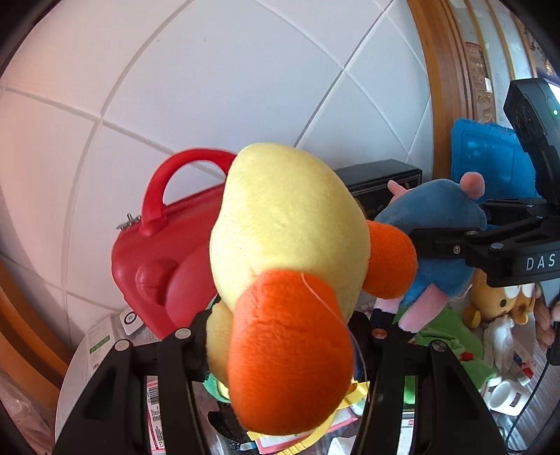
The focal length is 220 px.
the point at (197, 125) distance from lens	374mm
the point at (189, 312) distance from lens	257mm
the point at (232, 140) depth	420mm
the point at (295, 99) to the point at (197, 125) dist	236mm
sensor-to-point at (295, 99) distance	435mm
